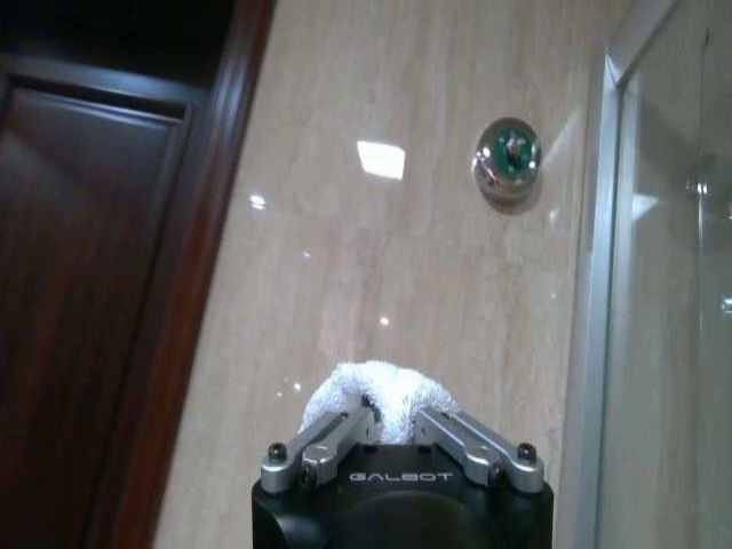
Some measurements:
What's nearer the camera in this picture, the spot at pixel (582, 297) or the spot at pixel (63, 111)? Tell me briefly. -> The spot at pixel (582, 297) is closer to the camera.
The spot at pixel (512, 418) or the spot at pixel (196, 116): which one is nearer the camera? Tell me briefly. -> The spot at pixel (512, 418) is closest.
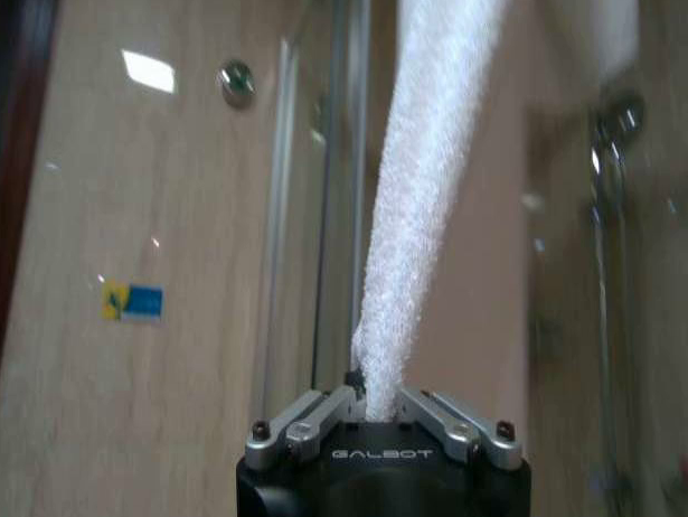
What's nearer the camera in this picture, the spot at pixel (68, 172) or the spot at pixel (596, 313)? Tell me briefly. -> The spot at pixel (68, 172) is closer to the camera.
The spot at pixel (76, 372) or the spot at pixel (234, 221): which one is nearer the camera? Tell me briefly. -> The spot at pixel (76, 372) is closest.
